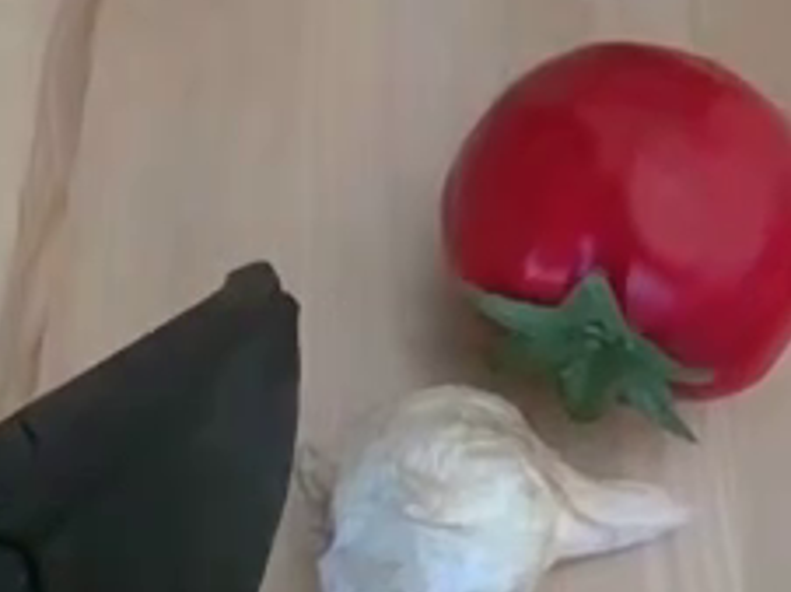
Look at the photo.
**What would you say the width of the glossy red tomato at (635, 222) is? Roughly is fine. Spell it out.**
seven centimetres

**How far does the glossy red tomato at (635, 222) sit from the garlic bulb at (442, 516)? Roughly is fine. Spell it out.**
six centimetres

**What distance separates the glossy red tomato at (635, 222) from the camera? Roughly is fine. Spell it out.**
nineteen centimetres

